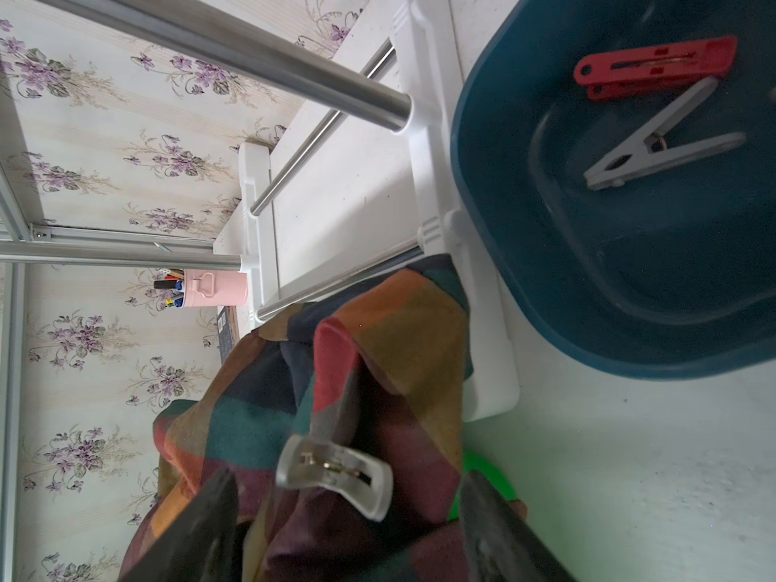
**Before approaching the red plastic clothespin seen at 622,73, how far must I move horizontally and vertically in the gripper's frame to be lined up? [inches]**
5.1 in right, then 4.1 in up

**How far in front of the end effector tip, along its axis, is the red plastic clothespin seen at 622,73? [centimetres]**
12.7 cm

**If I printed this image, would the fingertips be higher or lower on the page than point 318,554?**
higher

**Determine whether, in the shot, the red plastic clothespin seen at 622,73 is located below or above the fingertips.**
above

